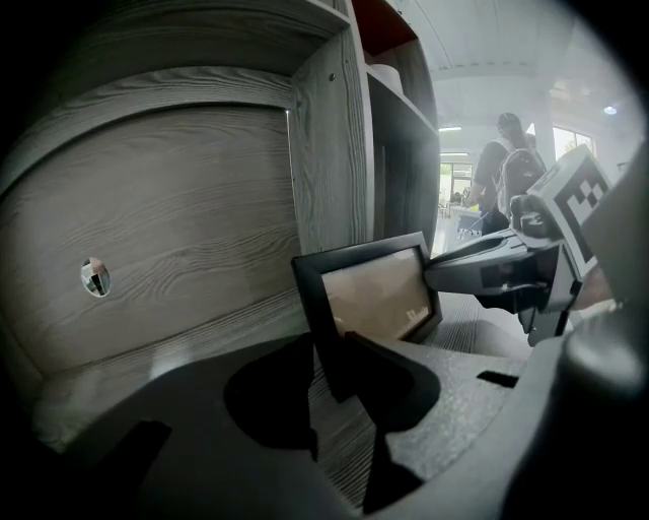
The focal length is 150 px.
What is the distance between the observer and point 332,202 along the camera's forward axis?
0.524 ft

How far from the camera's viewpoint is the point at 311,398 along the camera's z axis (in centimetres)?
10.0

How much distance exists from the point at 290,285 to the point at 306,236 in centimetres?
9.4

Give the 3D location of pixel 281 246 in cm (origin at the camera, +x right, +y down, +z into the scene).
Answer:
(-6.7, -1.9, 23.0)

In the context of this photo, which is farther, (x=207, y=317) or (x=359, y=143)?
(x=207, y=317)

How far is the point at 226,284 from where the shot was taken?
0.19 metres

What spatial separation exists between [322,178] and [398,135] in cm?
23.0

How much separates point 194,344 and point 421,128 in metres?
0.47

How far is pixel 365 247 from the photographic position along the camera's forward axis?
12.5 centimetres

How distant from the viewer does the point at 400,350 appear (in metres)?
0.07

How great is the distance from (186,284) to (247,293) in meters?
0.09

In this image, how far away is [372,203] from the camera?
131 millimetres

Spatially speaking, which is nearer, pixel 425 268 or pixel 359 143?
pixel 359 143

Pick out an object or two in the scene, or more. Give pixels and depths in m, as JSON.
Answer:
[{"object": "vertical divider", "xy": [335, 142], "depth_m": 0.129}]

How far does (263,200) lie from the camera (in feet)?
0.64

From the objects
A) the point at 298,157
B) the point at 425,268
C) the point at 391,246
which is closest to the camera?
the point at 391,246

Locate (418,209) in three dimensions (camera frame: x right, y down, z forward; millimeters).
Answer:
(211, -110, 307)

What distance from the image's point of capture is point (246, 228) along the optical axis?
0.19m
